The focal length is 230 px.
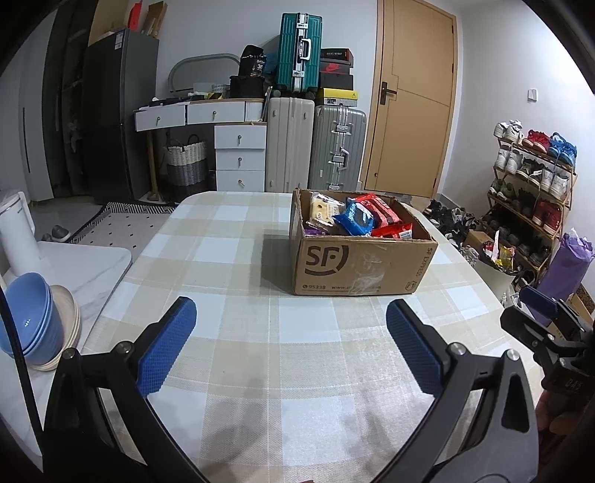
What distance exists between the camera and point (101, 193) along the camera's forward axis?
170.2 cm

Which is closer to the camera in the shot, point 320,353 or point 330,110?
point 320,353

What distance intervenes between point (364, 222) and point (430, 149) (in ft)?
8.660

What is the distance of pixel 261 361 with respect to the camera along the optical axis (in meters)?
0.250

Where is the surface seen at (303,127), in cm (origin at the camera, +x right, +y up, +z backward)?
(8.7, 77.5, -152.3)

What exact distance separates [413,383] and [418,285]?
181 mm

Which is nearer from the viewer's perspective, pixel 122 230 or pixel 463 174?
pixel 122 230

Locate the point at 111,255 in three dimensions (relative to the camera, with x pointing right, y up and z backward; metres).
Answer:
(-0.547, -0.064, -0.529)

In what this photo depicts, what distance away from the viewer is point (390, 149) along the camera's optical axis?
2.225m

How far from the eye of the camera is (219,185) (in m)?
1.774

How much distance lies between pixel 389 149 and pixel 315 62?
1289mm

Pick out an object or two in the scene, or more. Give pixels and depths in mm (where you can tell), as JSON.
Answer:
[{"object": "white kettle", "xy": [17, 230]}, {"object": "brown SF Express cardboard box", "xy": [357, 268], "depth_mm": 326}, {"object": "shoe rack", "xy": [532, 190]}]

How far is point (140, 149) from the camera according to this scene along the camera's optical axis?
1621 millimetres

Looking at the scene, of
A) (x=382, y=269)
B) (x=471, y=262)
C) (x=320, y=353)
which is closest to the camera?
(x=320, y=353)

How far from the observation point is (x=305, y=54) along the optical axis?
1.354 m

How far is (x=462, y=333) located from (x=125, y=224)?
6.671ft

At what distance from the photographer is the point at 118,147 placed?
1.469m

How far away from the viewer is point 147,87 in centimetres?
143.9
